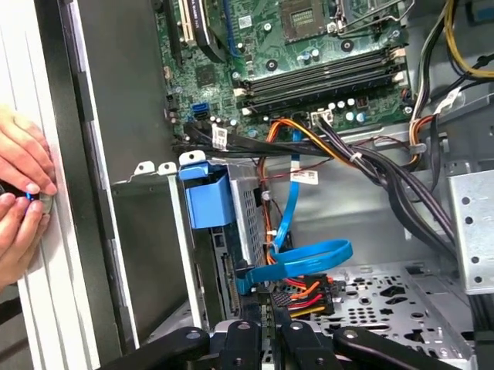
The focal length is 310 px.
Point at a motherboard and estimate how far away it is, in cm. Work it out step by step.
Position in the image: (248, 63)
Edges: (164, 69), (406, 69)
Size in pixels = 406 - 164 = 242 px
Physical size ~ 24.3 cm
Distance from the camera = focal length * physical size / size in pixels = 310 * 24.3 / 242 = 31.1 cm
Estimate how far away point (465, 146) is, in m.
0.200
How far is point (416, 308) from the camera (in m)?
0.230
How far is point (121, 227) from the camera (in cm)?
23.2
